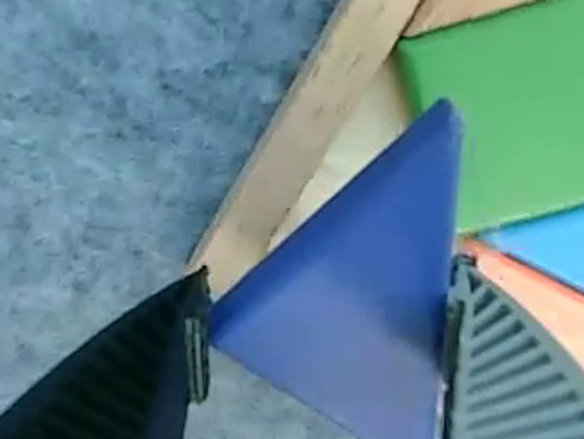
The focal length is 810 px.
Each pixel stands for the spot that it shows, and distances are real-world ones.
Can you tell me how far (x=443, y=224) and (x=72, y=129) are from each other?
0.07 m

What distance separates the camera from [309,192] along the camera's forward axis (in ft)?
0.46

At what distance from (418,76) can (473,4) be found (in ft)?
0.04

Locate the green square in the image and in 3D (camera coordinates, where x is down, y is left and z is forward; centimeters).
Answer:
[529, 108], at (-1.7, -3.7, 12.7)

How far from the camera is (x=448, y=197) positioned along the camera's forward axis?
0.354 ft

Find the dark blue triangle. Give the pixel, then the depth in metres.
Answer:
(352, 305), 0.116 metres

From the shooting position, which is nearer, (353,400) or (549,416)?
(549,416)

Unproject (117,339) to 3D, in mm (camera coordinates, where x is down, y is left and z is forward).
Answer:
(16, 23, 108)

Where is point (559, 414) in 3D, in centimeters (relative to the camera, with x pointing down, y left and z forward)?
(2.2, -3.0, 9.5)

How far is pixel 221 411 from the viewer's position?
0.541 feet

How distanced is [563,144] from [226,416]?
0.277 ft

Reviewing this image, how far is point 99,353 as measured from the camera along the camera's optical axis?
105 mm

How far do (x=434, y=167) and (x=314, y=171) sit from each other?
0.107ft

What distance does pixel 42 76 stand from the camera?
134 millimetres

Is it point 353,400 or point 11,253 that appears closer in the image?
point 353,400

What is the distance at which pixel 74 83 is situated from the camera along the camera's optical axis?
135 millimetres

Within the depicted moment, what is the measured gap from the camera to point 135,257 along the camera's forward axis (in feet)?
0.49

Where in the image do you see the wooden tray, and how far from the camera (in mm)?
[360, 20], 123 mm

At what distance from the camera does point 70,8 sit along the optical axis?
12.9 cm
